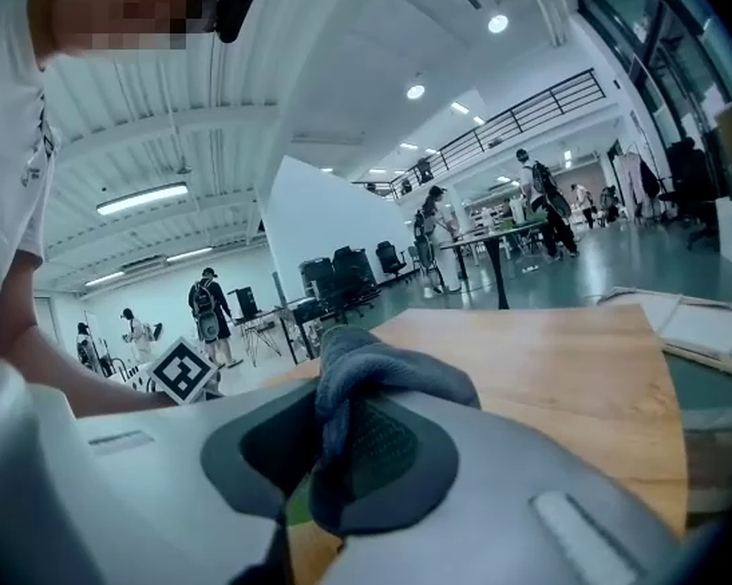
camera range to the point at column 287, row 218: 3.41 m
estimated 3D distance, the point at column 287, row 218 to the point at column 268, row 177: 1.00 m
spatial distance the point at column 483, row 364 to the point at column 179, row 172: 2.76 m
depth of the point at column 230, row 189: 2.72 m
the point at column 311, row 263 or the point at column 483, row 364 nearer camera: the point at column 483, row 364
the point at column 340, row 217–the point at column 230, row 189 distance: 2.36 m
